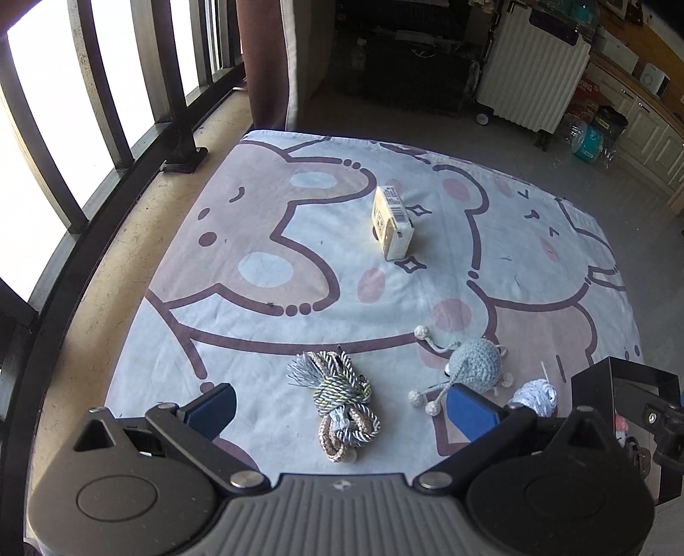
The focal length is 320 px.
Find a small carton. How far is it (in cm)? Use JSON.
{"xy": [393, 226], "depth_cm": 32.6}
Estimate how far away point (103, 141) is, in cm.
30.7
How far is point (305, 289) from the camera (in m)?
0.34
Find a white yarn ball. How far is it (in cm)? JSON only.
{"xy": [433, 408], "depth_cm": 27.5}
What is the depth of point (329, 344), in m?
0.31
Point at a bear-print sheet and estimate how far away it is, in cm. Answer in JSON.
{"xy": [274, 269], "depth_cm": 34.8}
